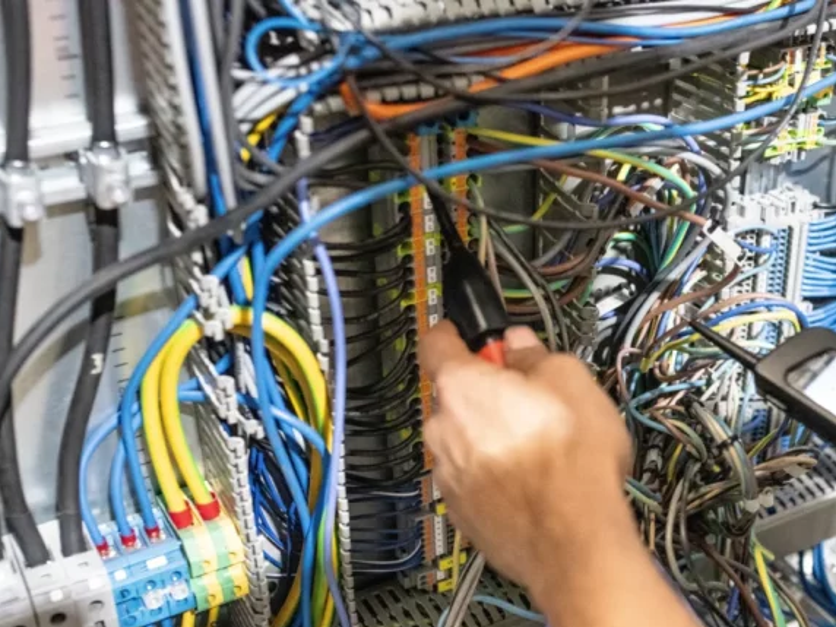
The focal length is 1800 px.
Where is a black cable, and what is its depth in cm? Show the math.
Position in the image: (85, 389)
Edge pixels: (65, 553), (111, 211)
Size in pixels = √((111 - 65)² + (553 - 211)²) = 345 px
True size ≈ 20.9 cm
Distance = focal length · true size / size in pixels = 1800 · 20.9 / 345 = 109.0 cm
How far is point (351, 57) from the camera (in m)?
0.99
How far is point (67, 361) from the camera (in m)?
1.11
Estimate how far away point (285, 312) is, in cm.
110.1
